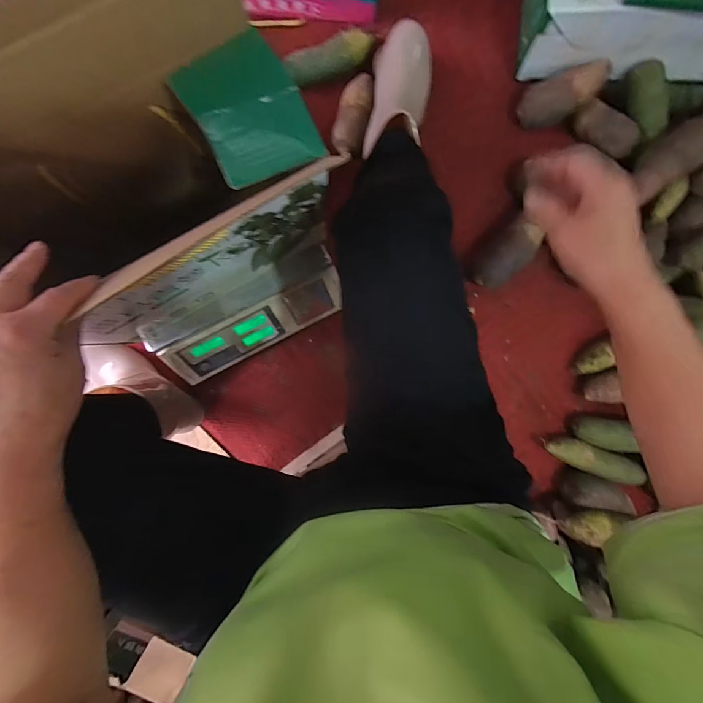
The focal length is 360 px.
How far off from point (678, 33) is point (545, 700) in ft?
3.08

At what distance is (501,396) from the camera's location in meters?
0.76

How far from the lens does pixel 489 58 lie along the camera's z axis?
0.69 meters

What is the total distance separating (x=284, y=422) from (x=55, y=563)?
0.47m

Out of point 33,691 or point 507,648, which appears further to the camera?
point 33,691

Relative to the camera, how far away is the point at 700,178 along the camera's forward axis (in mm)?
650

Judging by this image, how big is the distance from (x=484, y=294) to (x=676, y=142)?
1.278ft

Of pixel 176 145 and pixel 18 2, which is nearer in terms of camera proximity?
pixel 18 2

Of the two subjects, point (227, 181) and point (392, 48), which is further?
point (392, 48)

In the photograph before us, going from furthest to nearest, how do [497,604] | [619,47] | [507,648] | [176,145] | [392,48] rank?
1. [619,47]
2. [392,48]
3. [176,145]
4. [497,604]
5. [507,648]

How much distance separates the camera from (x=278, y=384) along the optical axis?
70.3 cm

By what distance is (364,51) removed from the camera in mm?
642

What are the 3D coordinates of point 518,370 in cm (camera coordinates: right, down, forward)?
(34.8, 4.0, 75.1)

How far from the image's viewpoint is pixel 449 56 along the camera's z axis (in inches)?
27.63

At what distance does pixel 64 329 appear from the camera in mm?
243

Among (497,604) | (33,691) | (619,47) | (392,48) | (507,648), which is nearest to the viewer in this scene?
(507,648)

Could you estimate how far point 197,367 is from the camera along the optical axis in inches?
25.81

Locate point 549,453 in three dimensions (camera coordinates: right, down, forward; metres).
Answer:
(0.403, 0.208, 0.734)

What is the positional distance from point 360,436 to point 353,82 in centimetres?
62.6

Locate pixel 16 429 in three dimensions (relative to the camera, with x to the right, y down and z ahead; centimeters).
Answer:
(-20.1, 4.7, 21.7)

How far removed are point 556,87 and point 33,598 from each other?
0.95 metres

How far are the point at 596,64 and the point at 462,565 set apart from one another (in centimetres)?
82.2

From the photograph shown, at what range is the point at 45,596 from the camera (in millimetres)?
236
